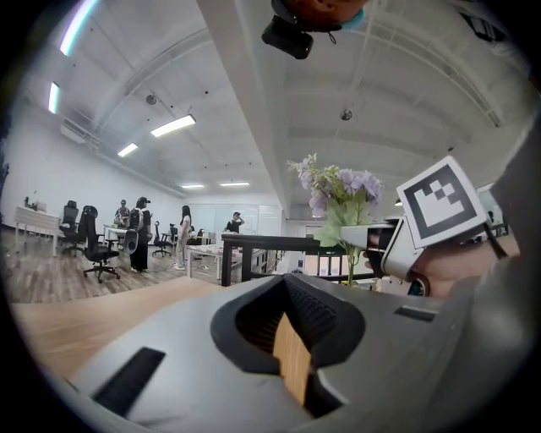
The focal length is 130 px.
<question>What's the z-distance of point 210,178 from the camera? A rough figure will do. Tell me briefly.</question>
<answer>Point 210,178 is at a depth of 576 cm.</answer>
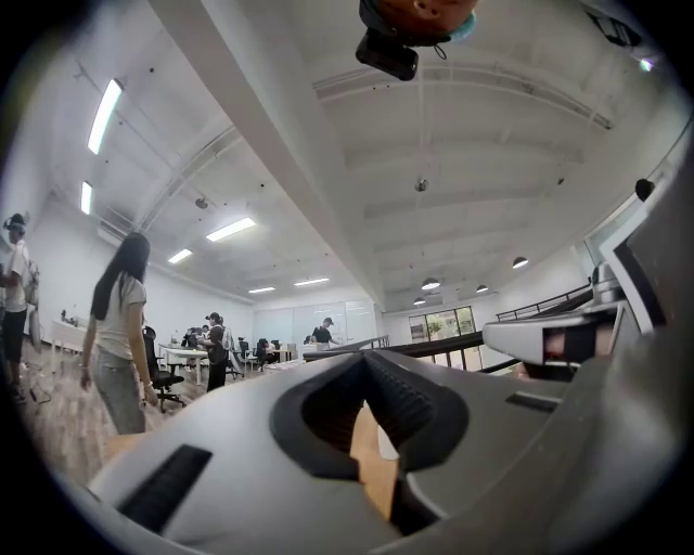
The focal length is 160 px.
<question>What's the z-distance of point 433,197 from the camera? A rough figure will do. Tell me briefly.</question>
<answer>Point 433,197 is at a depth of 324 cm.</answer>
